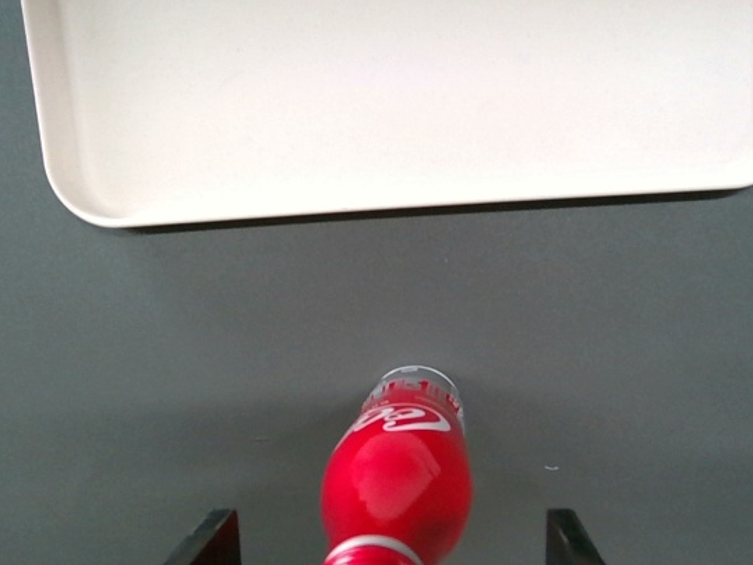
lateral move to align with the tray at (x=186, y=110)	4.4 in to the left
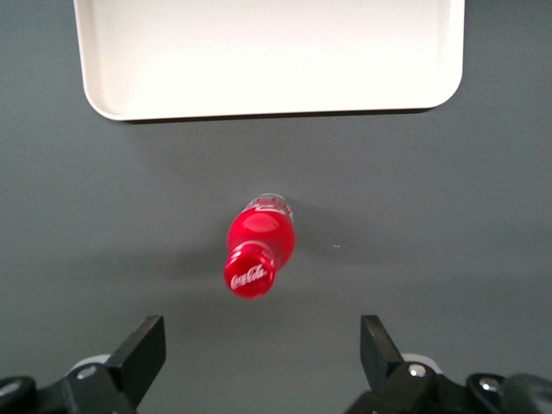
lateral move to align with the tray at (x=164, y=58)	4.3 in to the left
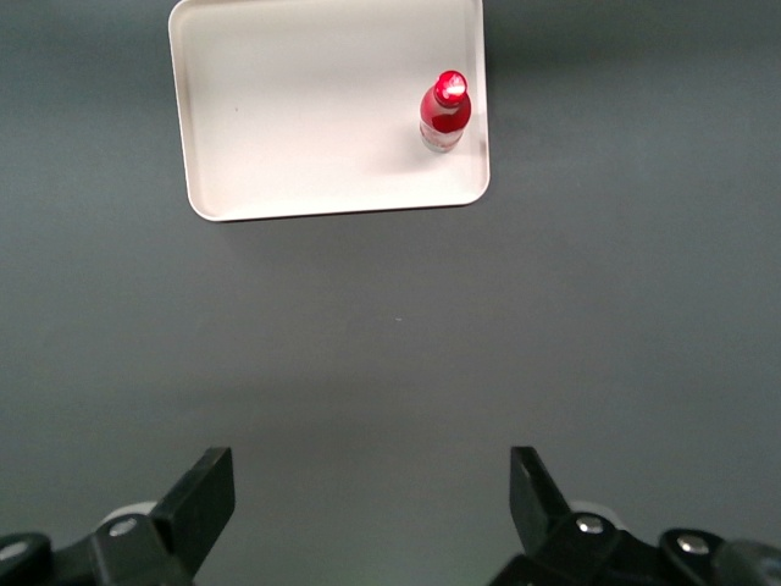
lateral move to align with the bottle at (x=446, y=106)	2.1 in to the right
